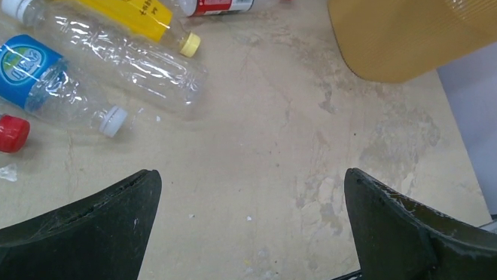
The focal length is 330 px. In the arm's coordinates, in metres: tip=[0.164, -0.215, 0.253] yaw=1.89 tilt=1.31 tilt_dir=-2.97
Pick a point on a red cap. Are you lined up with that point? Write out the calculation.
Red cap: at (10, 131)
Going straight down, the gripper lands at: (150, 229)
Offset right in the picture ≈ -0.136 m
Offset up in the picture ≈ 0.068 m
Picture right, in the arm's axes = (cos(yaw), sin(yaw)) = (cos(1.89), sin(1.89)) = (-0.314, 0.949)
Picture up, in the arm's axes = (-sin(yaw), cos(yaw)) = (-0.949, -0.314)
Move = offset right · picture right + offset up · picture up = -0.136 · (-0.314, 0.949) + 0.068 · (-0.949, -0.314) = (-0.022, -0.150) m
New position = tip + move = (0.164, -0.215) + (-0.022, -0.150) = (0.142, -0.365) m
Distance to move = √((-0.022)² + (-0.150)²) = 0.152 m
Lined up (within 0.02 m)? 0.152 ≥ 0.02, so no
